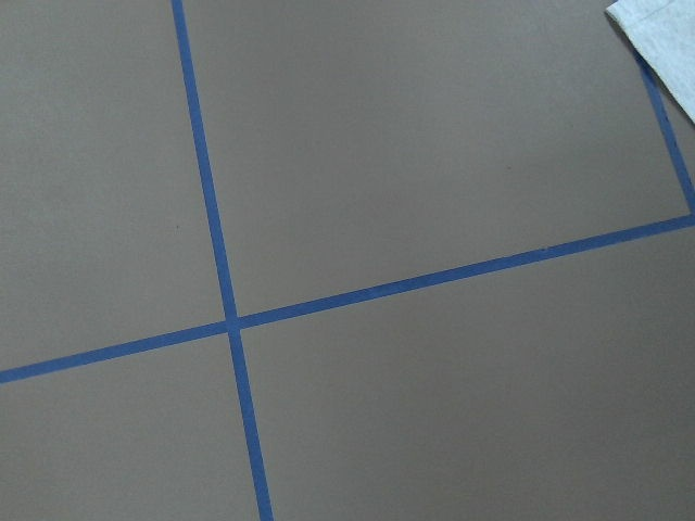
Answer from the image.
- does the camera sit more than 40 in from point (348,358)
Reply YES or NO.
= NO
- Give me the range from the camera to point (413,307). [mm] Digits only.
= 420
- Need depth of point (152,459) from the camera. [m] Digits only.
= 0.40
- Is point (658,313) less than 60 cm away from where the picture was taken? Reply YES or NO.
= YES
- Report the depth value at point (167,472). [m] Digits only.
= 0.40
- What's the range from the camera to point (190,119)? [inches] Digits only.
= 18
